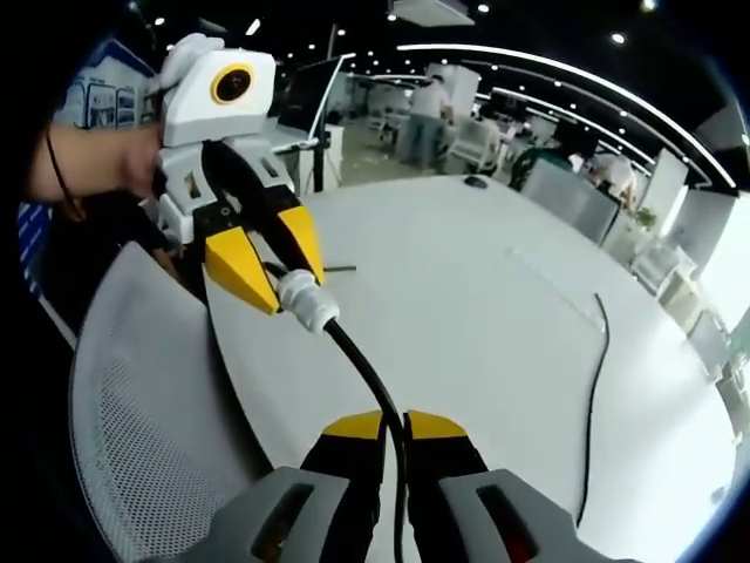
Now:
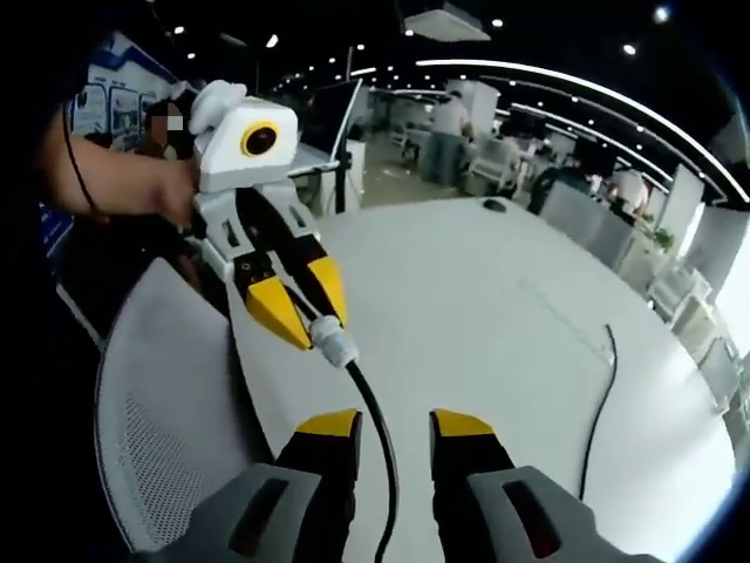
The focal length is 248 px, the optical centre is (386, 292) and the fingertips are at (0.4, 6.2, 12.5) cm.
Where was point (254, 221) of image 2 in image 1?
[221, 174]
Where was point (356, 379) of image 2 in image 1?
[341, 343]
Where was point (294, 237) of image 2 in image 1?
[264, 187]
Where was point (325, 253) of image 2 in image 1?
[299, 203]
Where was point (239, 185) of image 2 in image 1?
[207, 138]
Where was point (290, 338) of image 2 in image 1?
[254, 300]
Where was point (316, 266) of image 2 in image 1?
[288, 216]
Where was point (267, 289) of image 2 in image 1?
[228, 241]
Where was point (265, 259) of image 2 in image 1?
[229, 211]
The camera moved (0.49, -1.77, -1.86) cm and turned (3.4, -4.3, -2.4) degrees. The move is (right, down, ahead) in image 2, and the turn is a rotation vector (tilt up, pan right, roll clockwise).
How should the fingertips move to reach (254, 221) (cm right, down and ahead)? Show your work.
Match in image 1: (221, 174)
Lens distortion: too large to triangulate
Depth: about 17.1 cm
Right of the camera: about -10.4 cm
Down from the camera: about -5.6 cm
Offset = (right, down, depth) - fingertips = (-10.4, -5.6, 17.1) - (0.4, 6.2, 12.5) = (-10.8, -11.8, 4.6) cm
Is that point where the fingertips would close? no
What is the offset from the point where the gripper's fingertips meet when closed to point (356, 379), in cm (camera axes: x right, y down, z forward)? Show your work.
Match in image 1: (341, 343)
Lens distortion: too large to triangulate
Depth: about 13.4 cm
Right of the camera: about -1.7 cm
Down from the camera: about 5.0 cm
Offset = (right, down, depth) - fingertips = (-1.7, 5.0, 13.4) - (0.4, 6.2, 12.5) = (-2.1, -1.2, 0.9) cm
Is that point where the fingertips would close? maybe
